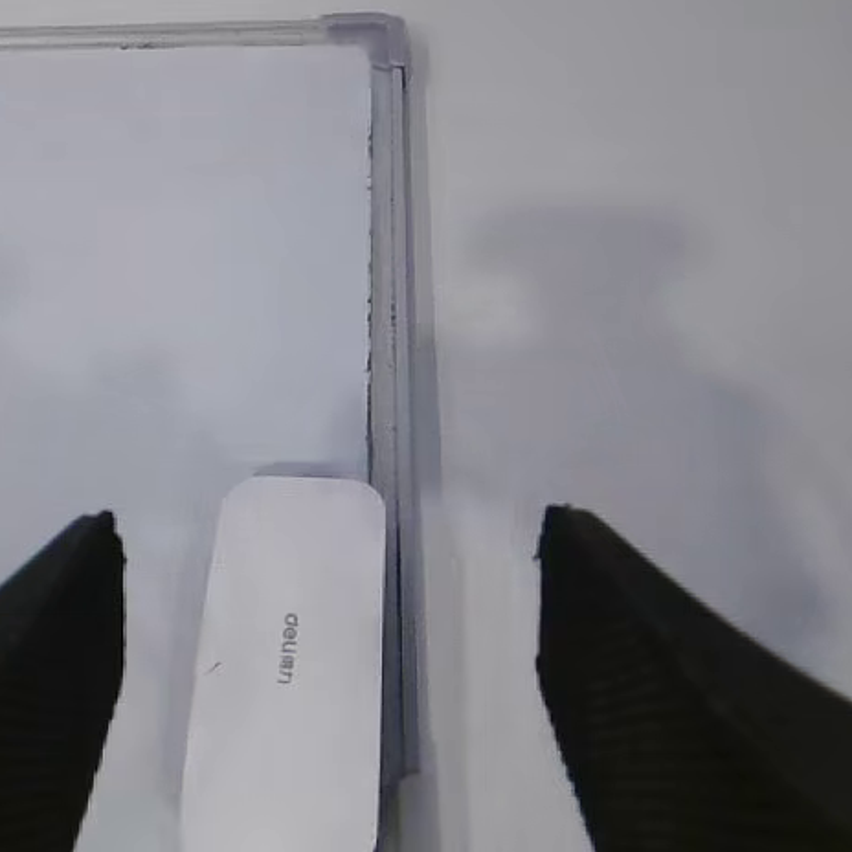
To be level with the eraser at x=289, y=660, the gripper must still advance 13.8 centimeters.
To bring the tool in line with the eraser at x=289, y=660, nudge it left.
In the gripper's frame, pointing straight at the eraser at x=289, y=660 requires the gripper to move down.
